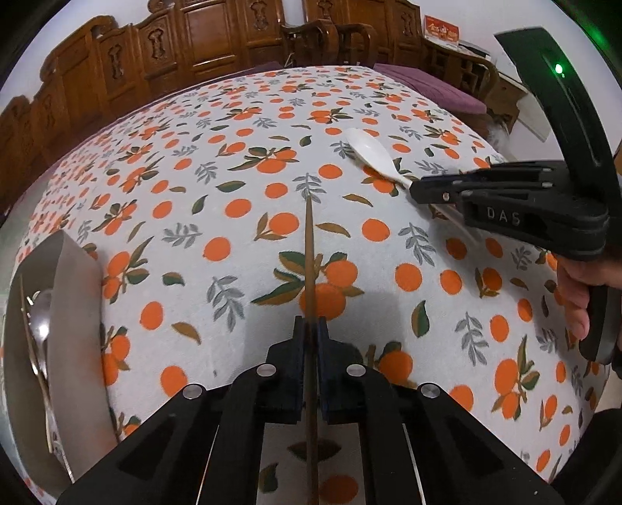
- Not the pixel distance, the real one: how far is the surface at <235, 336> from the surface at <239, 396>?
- Approximately 0.069 m
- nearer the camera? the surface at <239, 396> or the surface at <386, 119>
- The surface at <239, 396>
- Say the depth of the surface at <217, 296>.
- Approximately 0.145 m
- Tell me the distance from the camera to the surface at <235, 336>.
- Approximately 0.132 m
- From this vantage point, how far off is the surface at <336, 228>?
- Approximately 0.172 m
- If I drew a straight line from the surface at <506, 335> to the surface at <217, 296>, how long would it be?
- Approximately 0.207 m
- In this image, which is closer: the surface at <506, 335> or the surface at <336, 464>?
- The surface at <336, 464>
